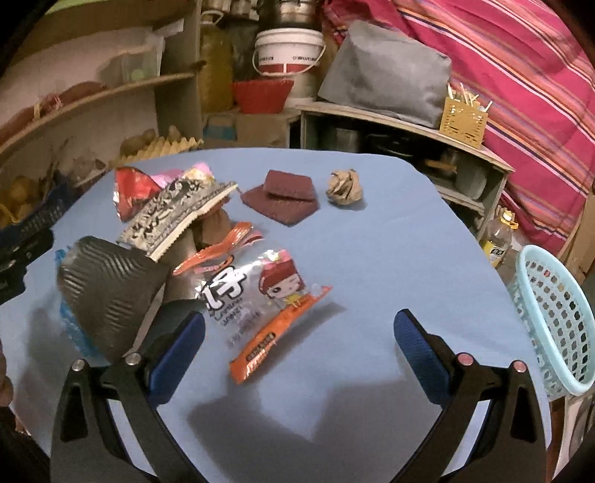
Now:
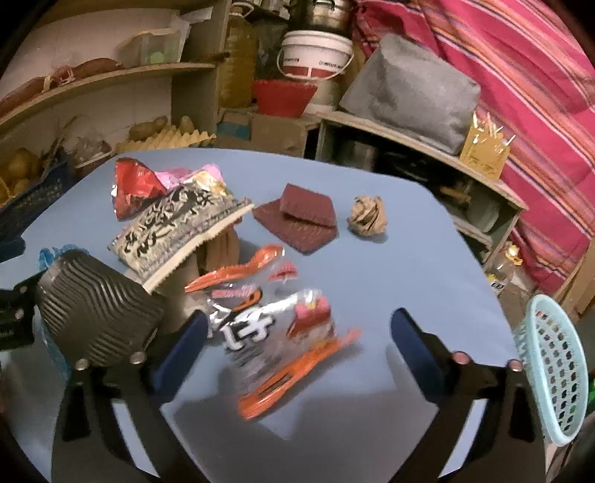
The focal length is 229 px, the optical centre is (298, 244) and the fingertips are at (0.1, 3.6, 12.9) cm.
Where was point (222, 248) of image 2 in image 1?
[215, 225]
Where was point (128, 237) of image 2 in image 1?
[134, 227]
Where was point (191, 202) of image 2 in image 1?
[185, 190]
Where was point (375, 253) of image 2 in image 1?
[355, 220]
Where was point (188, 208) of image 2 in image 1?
[183, 194]
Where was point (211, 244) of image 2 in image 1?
[205, 222]
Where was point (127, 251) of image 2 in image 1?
[134, 237]
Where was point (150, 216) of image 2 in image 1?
[152, 206]
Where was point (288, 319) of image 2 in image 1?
[257, 273]
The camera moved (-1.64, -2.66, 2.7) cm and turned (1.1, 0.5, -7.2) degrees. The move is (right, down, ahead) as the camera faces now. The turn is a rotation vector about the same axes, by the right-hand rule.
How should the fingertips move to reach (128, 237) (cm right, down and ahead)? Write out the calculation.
Same point in image 1: (134, 227)
Lens distortion: too large to triangulate
Depth by eye ≈ 14.7 cm
Right of the camera ≈ -13.7 cm
Down from the camera ≈ -0.6 cm
From the fingertips = (right, down, depth) - fingertips = (-13.7, -0.6, 14.7) - (0.1, 3.6, 12.9) = (-13.8, -4.2, 1.8) cm
If I closed now, would that point be between the fingertips? no
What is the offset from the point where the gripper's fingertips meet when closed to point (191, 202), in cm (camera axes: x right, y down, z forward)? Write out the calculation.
Same point in image 1: (185, 190)
Lens distortion: too large to triangulate
Depth by eye ≈ 15.6 cm
Right of the camera ≈ -8.0 cm
Down from the camera ≈ -3.1 cm
From the fingertips = (right, down, depth) - fingertips = (-8.0, -3.1, 15.6) - (0.1, 3.6, 12.9) = (-8.1, -6.7, 2.7) cm
If I closed now, would that point be between the fingertips? no
